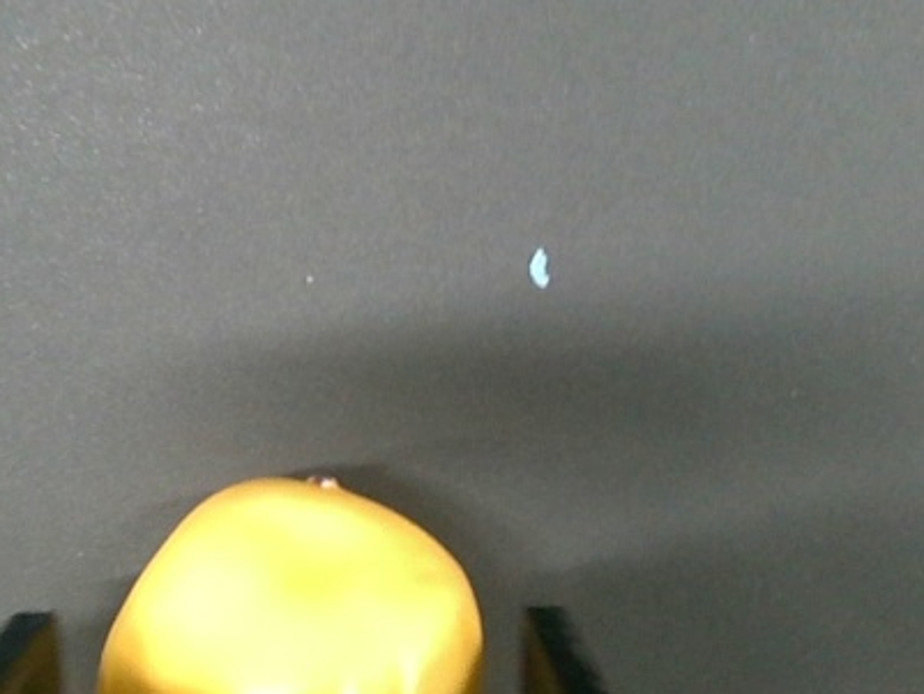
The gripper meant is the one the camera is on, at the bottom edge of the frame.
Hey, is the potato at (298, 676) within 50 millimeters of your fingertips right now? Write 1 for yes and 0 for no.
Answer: 1
